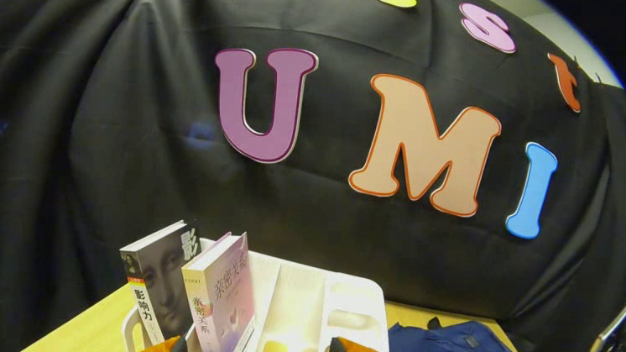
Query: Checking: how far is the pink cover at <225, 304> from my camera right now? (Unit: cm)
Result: Roughly 29.2 centimetres from the viewpoint.
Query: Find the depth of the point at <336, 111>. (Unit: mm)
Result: 547 millimetres, roughly.
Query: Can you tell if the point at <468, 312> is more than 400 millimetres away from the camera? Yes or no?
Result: Yes.
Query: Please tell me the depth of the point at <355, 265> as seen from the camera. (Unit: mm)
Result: I'd say 642 millimetres.
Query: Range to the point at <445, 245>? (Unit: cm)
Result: I'd say 60.1 centimetres.
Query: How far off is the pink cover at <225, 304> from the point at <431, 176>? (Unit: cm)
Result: Looks like 49.9 centimetres.
